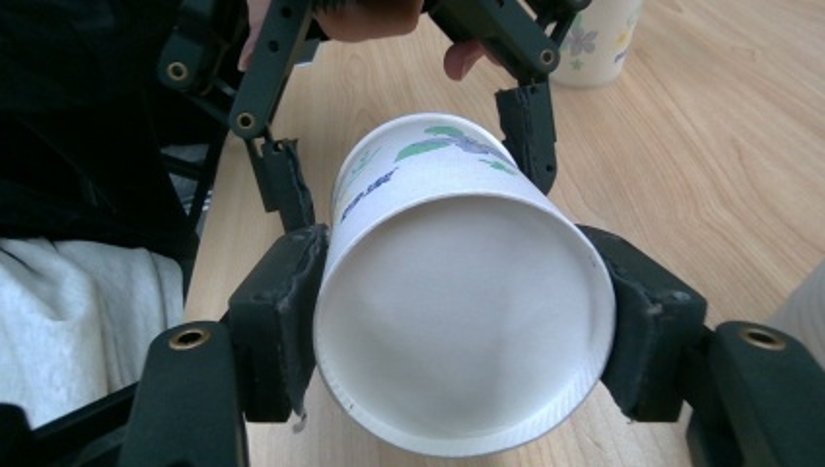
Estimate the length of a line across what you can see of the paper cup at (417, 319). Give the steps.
Actual size ≈ 5.0 cm
Endpoints: (333, 396), (548, 202)
Size in pixels = √((548 − 333)² + (396 − 202)²) = 290 px
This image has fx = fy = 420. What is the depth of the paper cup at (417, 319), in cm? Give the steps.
Depth = focal length × actual size / size in pixels = 420 × 5.0 / 290 = 7.2 cm
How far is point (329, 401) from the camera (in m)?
0.206
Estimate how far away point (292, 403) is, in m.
0.073
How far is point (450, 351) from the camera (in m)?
0.076
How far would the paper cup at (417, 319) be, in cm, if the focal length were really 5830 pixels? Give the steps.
Depth = focal length × actual size / size in pixels = 5830 × 5.0 / 290 = 100.5 cm
